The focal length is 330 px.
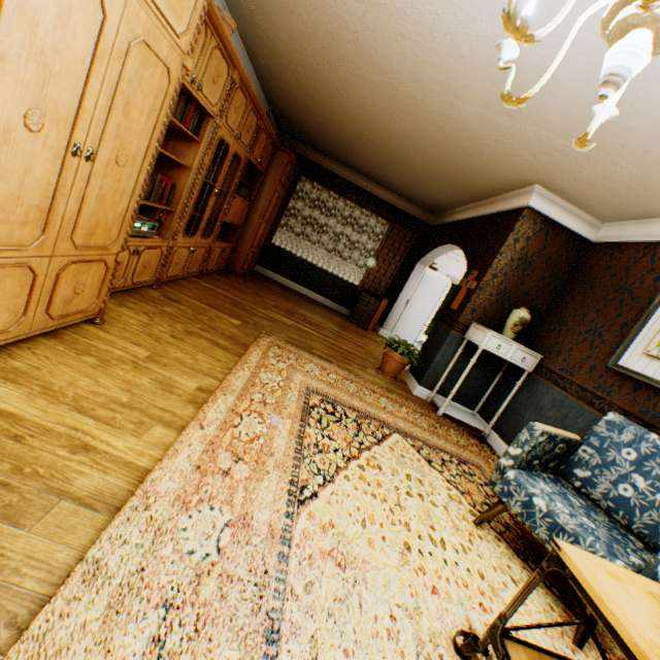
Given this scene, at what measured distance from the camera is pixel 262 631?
118 cm

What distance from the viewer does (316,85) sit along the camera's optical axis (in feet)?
14.8

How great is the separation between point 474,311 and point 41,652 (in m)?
4.89

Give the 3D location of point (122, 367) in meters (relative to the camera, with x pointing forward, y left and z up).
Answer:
(2.26, 1.42, -0.26)

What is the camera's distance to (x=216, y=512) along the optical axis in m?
1.54

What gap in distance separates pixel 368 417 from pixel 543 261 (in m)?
3.35

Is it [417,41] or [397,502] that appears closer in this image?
[397,502]

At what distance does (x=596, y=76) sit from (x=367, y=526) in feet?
11.0

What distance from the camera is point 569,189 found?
3859 millimetres

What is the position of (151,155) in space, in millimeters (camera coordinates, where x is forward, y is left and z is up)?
(2312, 1254, 1225)

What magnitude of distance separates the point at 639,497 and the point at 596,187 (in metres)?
3.07

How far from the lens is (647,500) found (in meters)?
2.23

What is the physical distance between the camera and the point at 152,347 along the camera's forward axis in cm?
269

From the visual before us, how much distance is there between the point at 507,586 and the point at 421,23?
4029 mm

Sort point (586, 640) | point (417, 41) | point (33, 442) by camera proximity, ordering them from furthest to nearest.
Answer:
point (417, 41) > point (586, 640) > point (33, 442)

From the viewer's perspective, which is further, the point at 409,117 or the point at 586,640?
the point at 409,117

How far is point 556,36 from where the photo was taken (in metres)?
2.15

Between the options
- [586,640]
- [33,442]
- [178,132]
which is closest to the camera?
[33,442]

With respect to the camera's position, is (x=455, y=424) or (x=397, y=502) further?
(x=455, y=424)

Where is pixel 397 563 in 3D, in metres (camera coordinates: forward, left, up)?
(1.77, -0.36, -1.25)

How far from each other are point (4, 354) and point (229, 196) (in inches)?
148

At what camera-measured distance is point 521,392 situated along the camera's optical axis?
4418 mm

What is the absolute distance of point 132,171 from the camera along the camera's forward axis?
7.24 ft
